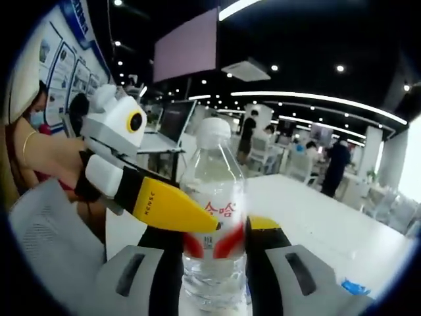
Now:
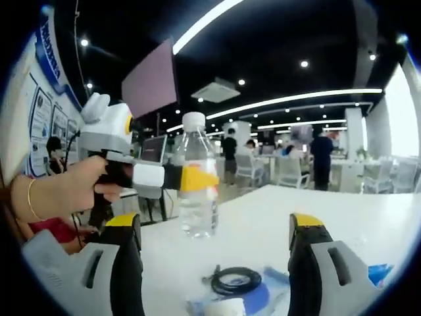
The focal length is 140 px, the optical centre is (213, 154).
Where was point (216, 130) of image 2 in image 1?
[238, 108]
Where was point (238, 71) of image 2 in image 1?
[273, 56]
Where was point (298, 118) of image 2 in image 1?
[320, 119]
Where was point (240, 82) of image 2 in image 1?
[273, 67]
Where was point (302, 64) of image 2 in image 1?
[338, 68]
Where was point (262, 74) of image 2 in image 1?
[296, 65]
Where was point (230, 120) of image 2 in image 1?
[254, 101]
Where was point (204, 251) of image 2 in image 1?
hidden
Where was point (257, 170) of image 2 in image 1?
[269, 157]
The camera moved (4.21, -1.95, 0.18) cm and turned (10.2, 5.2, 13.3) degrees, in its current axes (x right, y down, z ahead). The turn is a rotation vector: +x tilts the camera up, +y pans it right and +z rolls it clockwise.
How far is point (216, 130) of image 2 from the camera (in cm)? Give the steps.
Same point in image 1: (238, 108)
Lens distortion: small
With the camera's turn undone = (238, 108) rotated by (-10.2, -5.2, -13.3) degrees = (217, 132)
Shift in y = 132 - 130 = 2 px, too small to triangulate
Depth by eye ≈ 583.7 cm
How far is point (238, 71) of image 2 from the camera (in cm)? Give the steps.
Same point in image 1: (273, 56)
Lens distortion: too large to triangulate
Depth by eye ≈ 277.0 cm
